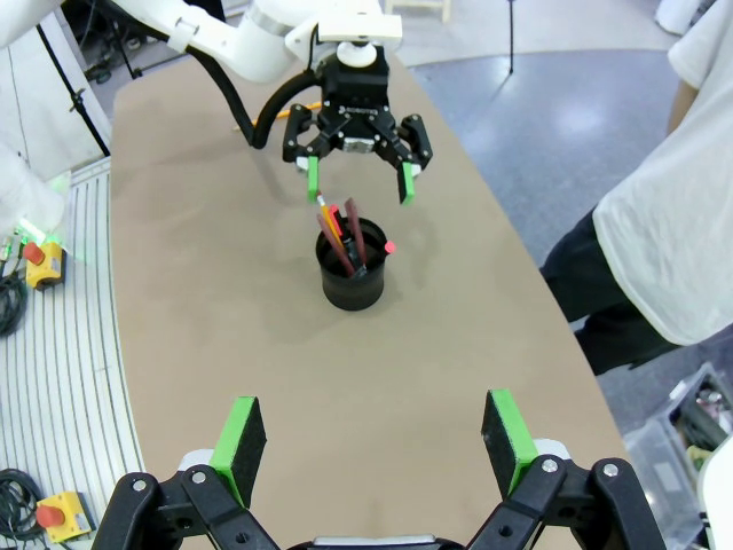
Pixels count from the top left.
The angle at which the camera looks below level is 64 degrees.
